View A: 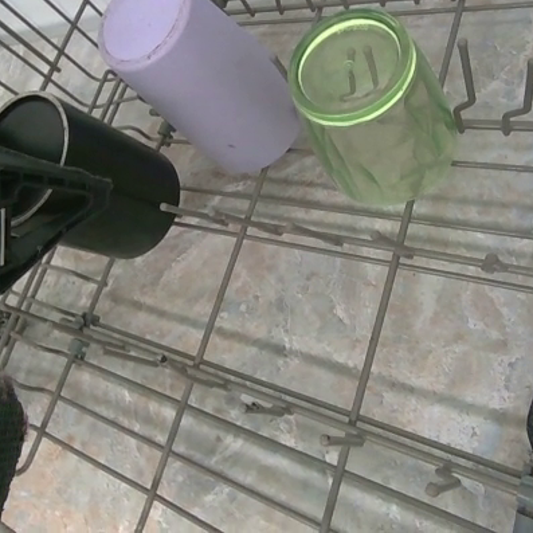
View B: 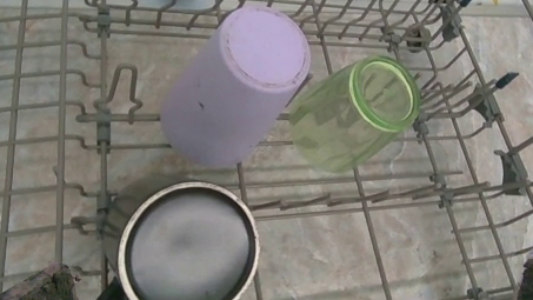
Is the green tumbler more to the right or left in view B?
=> Right
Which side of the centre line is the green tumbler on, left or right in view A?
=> Right
